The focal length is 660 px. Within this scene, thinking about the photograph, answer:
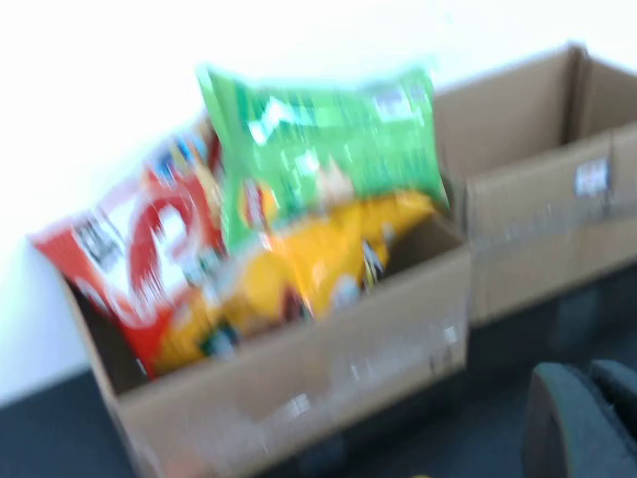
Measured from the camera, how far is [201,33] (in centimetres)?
57.1

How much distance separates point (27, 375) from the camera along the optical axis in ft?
2.157

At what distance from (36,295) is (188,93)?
9.32 inches

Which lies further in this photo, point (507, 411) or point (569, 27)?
point (569, 27)

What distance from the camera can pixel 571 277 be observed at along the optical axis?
0.675 meters

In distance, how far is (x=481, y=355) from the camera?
0.596 metres

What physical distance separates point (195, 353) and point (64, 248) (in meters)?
0.142

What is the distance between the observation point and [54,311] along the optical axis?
2.096 feet

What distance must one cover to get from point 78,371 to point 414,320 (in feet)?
1.155

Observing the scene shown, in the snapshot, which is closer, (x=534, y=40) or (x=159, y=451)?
(x=159, y=451)

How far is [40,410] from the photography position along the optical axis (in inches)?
24.92

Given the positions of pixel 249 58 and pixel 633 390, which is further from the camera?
pixel 249 58

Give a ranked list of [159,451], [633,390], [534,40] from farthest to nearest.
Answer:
[534,40] → [159,451] → [633,390]

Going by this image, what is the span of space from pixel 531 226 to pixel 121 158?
37.7cm

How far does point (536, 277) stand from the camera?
0.658 meters

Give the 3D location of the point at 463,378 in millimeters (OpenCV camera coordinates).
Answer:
(126, 122, 579)

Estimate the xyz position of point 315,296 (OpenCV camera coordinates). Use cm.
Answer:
(-0.2, 4.4, 49.9)

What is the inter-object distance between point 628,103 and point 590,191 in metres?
0.136

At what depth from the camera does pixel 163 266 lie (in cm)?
52.3

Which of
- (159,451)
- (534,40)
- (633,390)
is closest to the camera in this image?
(633,390)

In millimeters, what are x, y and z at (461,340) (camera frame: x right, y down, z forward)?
(128, 91, 595)

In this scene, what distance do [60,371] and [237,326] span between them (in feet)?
0.846

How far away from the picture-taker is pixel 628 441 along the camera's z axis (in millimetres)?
84
